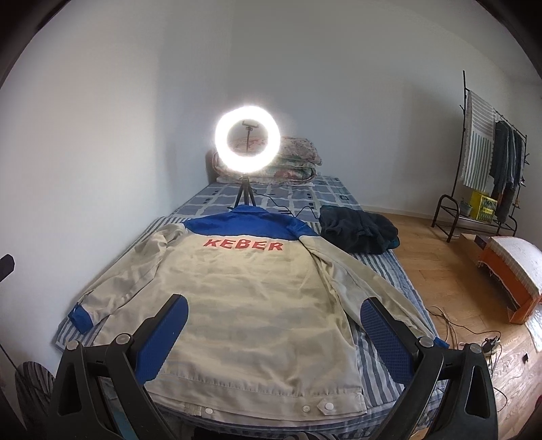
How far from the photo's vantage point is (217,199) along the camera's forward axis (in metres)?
1.139

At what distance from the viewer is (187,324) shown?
0.382m

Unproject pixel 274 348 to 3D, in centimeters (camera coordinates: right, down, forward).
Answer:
(0.5, 21.2, 34.8)

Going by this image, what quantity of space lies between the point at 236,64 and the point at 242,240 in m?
1.652

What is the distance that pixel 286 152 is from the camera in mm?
1275

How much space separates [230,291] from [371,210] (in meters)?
1.811

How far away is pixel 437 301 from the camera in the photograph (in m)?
0.836

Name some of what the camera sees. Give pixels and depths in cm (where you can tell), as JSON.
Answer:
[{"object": "bed", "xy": [382, 270], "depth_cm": 55.9}, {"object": "clothes rack", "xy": [487, 152]}, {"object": "orange stool", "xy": [514, 270]}]

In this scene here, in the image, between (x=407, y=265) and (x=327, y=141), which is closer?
(x=407, y=265)

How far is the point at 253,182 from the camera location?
1.401 metres

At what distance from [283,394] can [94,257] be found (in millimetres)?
637

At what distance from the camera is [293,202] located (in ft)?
3.679

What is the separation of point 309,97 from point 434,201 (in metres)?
1.666

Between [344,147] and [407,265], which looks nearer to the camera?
[407,265]

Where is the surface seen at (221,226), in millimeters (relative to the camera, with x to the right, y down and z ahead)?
(-190, -27, 780)

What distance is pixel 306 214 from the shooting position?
98.4 cm

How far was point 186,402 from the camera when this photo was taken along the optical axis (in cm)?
23.3

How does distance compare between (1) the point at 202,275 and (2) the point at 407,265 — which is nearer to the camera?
(1) the point at 202,275
